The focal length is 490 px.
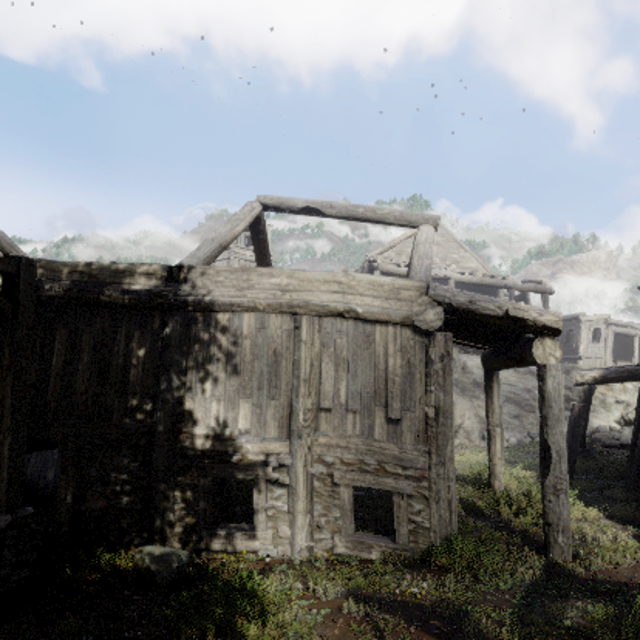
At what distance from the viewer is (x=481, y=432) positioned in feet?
79.6

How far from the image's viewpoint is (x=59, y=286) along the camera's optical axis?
9.60m

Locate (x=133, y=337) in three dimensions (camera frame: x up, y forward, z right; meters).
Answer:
(-0.38, 9.35, -3.31)

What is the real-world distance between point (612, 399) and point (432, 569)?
2436cm

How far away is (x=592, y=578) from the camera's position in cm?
677

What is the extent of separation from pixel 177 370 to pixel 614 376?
11854 mm

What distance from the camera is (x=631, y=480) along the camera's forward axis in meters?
12.9

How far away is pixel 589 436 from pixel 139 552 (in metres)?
21.9

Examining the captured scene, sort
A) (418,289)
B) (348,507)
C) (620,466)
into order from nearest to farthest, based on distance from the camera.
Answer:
(348,507), (418,289), (620,466)

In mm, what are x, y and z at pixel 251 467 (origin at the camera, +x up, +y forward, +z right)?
(-2601, 8534, -1193)

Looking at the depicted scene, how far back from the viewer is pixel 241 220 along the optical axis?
1305 centimetres

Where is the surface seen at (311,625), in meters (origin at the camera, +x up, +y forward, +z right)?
(-3.80, 5.74, -0.12)

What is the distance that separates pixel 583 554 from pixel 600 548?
62cm

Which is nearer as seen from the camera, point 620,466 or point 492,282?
point 620,466

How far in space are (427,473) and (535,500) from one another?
3835 millimetres

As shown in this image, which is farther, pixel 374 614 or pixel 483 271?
pixel 483 271

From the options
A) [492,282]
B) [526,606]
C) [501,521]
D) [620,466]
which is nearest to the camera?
[526,606]

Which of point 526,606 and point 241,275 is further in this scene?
point 241,275

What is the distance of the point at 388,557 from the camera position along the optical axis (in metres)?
7.94

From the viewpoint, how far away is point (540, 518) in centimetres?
941

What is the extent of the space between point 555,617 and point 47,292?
32.1 feet

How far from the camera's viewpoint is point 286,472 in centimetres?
855

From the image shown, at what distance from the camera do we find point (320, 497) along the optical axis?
8.38 meters
